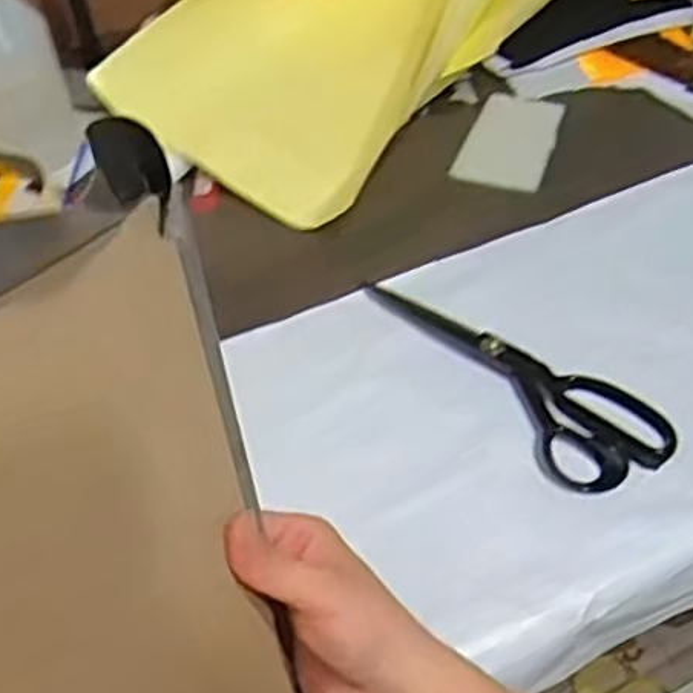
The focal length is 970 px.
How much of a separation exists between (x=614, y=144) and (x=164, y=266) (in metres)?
0.535

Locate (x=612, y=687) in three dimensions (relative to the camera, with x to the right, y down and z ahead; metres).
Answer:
(0.339, 0.434, 1.227)

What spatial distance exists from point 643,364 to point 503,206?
175 millimetres

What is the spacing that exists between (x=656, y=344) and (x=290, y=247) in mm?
292

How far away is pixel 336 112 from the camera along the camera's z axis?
82.4 centimetres

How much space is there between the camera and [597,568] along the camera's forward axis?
1.834ft

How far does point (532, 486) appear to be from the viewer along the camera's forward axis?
59.7 centimetres

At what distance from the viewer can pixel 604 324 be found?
2.363 ft

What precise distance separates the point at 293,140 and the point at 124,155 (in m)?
0.439

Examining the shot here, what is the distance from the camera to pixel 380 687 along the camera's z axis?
1.444ft

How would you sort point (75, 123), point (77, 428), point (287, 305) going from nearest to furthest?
point (77, 428), point (287, 305), point (75, 123)

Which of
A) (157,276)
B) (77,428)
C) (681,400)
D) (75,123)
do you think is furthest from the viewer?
(75,123)

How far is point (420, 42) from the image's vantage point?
85.5cm

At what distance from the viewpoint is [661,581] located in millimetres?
565

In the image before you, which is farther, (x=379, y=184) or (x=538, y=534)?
(x=379, y=184)

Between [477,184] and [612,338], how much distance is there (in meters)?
0.168

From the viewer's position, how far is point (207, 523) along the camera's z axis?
40.2 centimetres

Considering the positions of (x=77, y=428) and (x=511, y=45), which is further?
(x=511, y=45)

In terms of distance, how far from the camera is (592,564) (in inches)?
22.02

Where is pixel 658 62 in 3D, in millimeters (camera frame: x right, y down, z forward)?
(284, -259, 882)

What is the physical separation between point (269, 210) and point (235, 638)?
1.420ft

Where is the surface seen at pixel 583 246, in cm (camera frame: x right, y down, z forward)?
(18.0, -7.7, 73.7)

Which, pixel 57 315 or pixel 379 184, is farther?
pixel 379 184
